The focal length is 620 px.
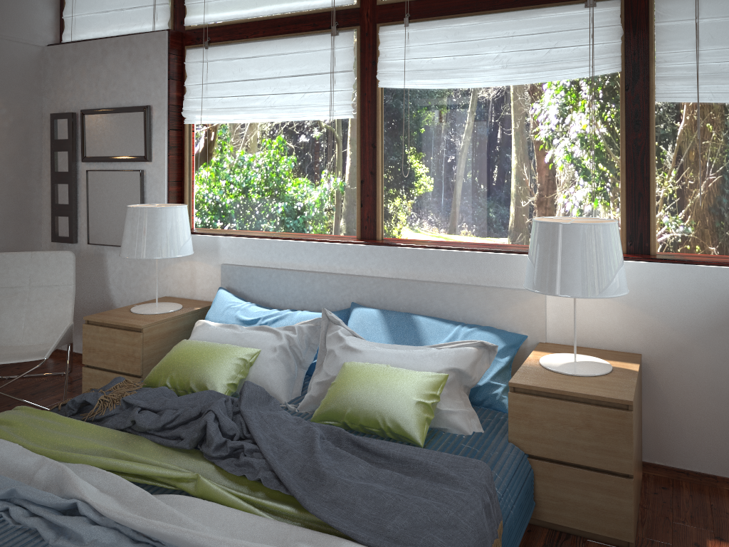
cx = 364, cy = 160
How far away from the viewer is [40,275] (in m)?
3.81

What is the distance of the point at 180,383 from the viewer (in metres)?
2.70

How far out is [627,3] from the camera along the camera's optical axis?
2.85 meters

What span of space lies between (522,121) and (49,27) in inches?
137

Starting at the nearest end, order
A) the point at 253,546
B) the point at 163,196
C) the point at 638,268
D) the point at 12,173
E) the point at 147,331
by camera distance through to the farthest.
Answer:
the point at 253,546 → the point at 638,268 → the point at 147,331 → the point at 163,196 → the point at 12,173

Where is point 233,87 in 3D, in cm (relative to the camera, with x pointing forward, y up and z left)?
(384, 45, 81)

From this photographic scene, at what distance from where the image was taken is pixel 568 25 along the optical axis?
2.95m

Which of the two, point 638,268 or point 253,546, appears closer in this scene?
point 253,546

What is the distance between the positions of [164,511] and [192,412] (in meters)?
0.48

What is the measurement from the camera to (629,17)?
2.85 meters

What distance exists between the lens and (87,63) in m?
4.26

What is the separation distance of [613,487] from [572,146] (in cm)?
145

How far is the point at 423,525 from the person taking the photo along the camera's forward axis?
155 cm

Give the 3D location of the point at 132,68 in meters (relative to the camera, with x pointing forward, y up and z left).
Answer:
(4.07, 0.61, 1.52)

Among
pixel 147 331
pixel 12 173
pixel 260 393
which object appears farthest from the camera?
pixel 12 173

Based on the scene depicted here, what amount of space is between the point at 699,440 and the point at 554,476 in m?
0.79

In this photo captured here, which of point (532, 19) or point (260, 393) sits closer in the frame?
point (260, 393)

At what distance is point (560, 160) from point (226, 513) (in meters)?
2.08

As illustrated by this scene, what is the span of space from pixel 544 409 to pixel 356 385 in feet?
2.30

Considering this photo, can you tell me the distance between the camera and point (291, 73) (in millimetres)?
3639

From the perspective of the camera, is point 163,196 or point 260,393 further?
point 163,196

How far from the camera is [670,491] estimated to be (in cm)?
252

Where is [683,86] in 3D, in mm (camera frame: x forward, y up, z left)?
(2727, 326, -1399)
